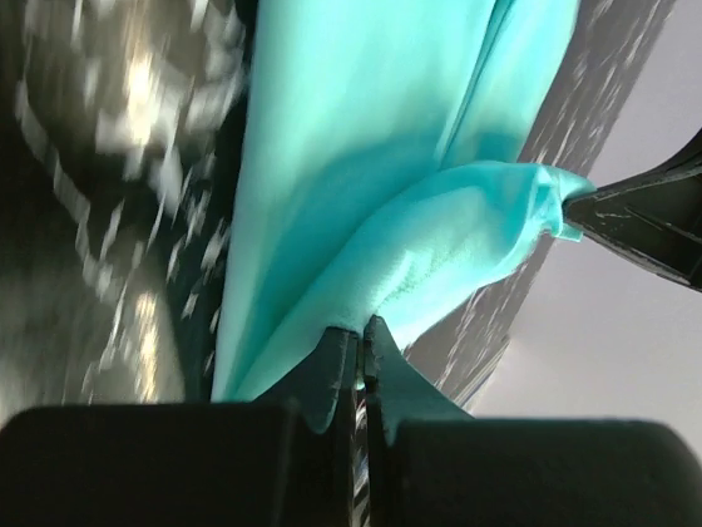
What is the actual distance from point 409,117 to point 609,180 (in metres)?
0.578

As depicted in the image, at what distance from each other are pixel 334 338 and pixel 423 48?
0.112 meters

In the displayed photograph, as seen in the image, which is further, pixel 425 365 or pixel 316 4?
pixel 425 365

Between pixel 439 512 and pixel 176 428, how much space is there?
1.9 cm

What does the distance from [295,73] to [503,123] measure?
0.508ft

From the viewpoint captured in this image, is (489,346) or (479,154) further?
(489,346)

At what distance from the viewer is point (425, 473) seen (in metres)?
0.032

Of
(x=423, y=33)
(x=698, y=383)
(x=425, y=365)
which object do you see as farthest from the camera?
(x=698, y=383)

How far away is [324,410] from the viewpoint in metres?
0.074

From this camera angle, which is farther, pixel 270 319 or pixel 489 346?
pixel 489 346

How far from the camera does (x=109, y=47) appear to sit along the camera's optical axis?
98 mm

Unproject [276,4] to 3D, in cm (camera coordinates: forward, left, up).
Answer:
(11.4, 1.7, 6.1)

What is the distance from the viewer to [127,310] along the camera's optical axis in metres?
0.138

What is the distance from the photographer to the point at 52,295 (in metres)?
0.117

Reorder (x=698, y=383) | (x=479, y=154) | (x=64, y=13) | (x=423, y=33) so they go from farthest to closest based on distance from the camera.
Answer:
1. (x=698, y=383)
2. (x=479, y=154)
3. (x=423, y=33)
4. (x=64, y=13)

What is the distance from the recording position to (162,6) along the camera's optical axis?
101 mm

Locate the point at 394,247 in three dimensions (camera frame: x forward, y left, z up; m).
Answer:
(0.169, -0.015, 0.005)

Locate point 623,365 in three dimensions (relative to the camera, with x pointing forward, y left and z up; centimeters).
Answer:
(73.6, -42.1, -15.8)

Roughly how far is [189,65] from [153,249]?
1.93 inches

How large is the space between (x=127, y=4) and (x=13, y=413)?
0.103 m

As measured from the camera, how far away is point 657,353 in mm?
696

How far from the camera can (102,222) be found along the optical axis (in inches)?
4.61

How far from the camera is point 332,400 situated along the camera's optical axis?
8.0cm
